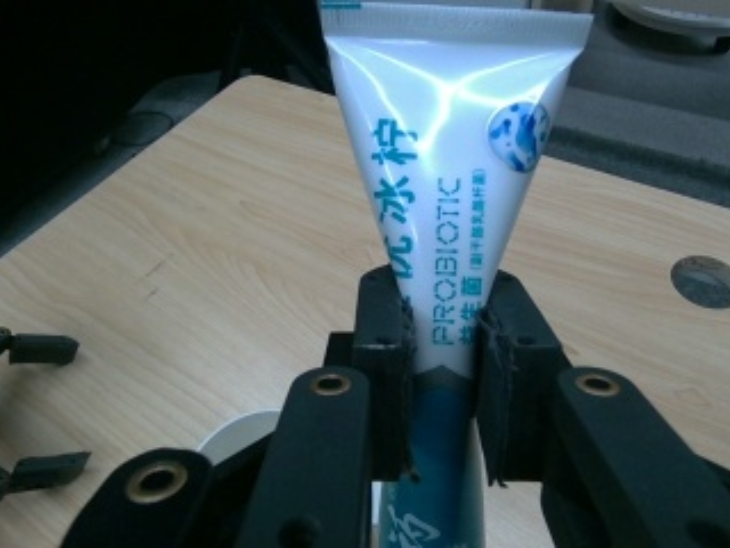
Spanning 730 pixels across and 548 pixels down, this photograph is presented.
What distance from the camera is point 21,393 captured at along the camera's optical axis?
1.255 feet

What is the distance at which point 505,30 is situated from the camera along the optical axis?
0.075m

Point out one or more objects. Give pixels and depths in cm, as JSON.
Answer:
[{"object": "toothpaste tube", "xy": [448, 186], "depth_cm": 8.2}]

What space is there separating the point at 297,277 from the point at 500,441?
342 millimetres

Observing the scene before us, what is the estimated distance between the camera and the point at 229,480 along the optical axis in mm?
64

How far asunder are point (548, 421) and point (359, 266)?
0.338m

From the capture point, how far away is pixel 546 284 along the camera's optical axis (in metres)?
0.371

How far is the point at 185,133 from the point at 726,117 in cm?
144.8

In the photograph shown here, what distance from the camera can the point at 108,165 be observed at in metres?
1.580

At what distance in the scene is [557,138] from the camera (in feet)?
4.600

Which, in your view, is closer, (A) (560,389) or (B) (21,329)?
(A) (560,389)

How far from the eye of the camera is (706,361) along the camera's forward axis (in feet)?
1.032

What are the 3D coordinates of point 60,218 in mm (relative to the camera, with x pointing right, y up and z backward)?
(-299, 55, -504)

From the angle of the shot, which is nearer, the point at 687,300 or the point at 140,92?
the point at 687,300

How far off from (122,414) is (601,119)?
1437 mm

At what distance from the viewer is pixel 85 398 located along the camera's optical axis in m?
0.372

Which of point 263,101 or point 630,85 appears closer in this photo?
point 263,101

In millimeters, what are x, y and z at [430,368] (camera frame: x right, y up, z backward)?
(12, -17, -91)
